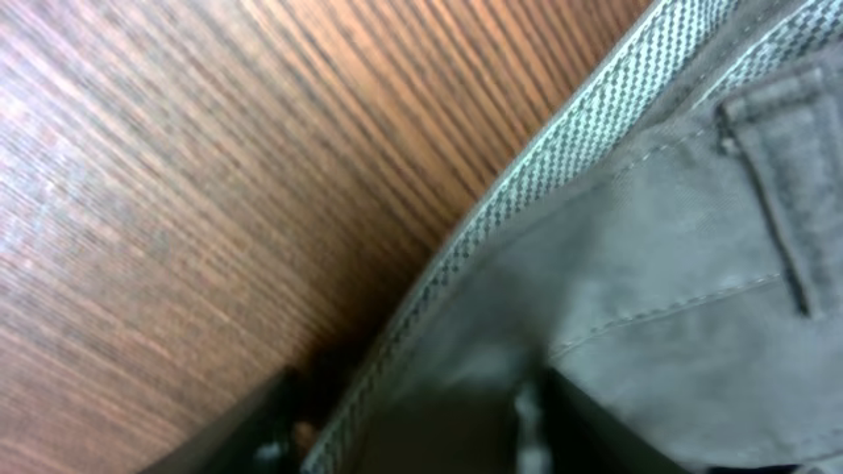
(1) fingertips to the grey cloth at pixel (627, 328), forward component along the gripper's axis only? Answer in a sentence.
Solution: Measured along the approach axis, the fingertips are short of the grey cloth at pixel (627, 328) by 1.1 centimeters.
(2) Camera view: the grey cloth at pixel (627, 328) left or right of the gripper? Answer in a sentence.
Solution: To reach the grey cloth at pixel (627, 328), the hand has to go right.
